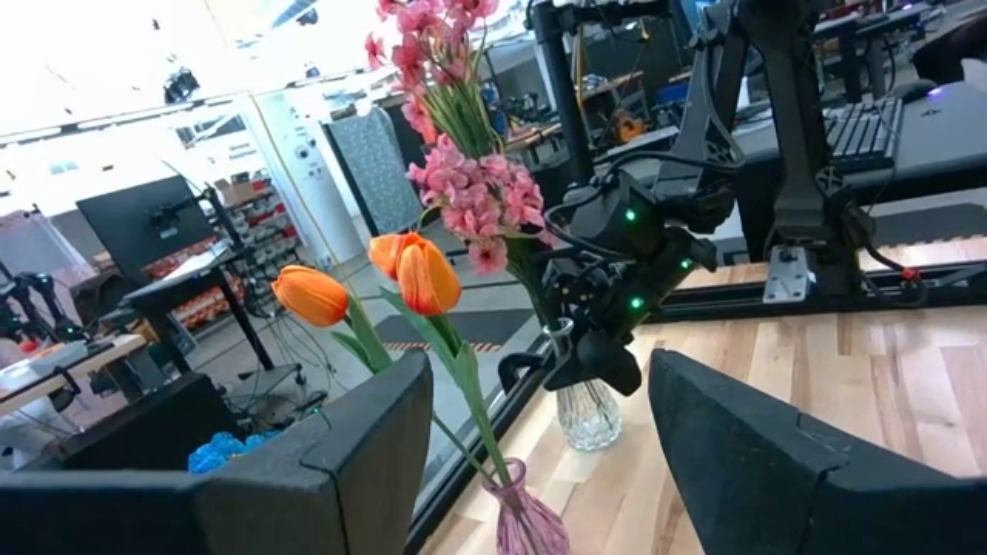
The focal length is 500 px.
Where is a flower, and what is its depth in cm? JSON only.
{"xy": [310, 293], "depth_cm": 29.9}
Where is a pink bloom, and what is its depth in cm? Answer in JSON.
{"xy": [488, 252], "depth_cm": 43.0}
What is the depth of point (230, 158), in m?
5.185
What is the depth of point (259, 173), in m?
5.279
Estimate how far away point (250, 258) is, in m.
3.185
